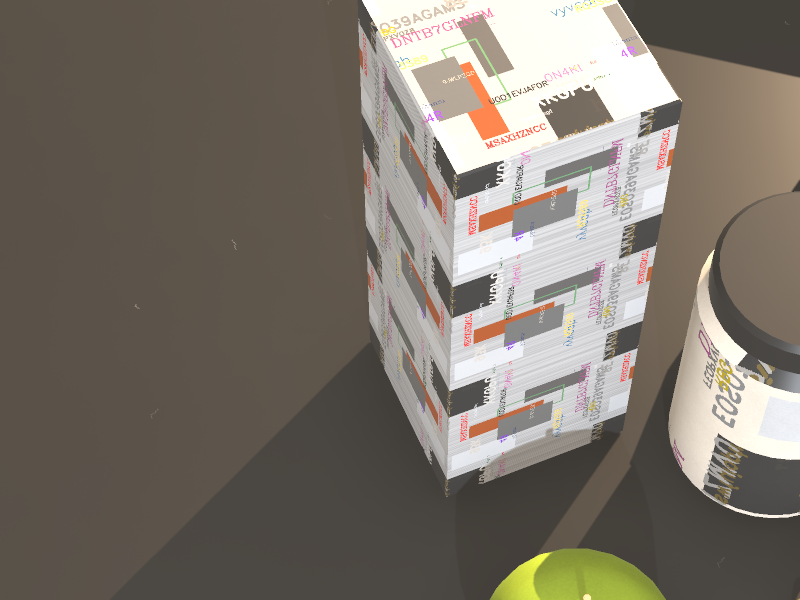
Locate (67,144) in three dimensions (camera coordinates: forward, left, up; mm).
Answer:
(790, 137, 64)

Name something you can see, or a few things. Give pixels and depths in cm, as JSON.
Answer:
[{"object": "box", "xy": [510, 220], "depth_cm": 56.6}]

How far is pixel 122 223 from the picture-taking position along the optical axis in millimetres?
768

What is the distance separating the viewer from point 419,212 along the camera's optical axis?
23.29 inches

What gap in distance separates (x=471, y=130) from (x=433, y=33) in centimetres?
3.8

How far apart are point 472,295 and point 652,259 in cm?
6.6

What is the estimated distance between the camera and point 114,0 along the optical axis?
0.834 metres

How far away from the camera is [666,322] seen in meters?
0.740

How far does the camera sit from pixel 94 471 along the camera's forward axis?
27.78 inches

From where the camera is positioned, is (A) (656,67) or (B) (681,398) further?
(B) (681,398)

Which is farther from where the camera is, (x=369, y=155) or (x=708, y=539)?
(x=708, y=539)

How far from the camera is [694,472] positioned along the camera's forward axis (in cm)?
68.8

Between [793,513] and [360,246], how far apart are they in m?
0.200

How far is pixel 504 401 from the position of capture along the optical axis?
656 mm

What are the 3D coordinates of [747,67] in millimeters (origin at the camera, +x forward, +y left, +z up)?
(811, -147, 98)

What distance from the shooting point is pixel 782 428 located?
0.634 m

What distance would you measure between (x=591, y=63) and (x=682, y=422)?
0.559 ft

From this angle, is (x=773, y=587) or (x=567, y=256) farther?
(x=773, y=587)
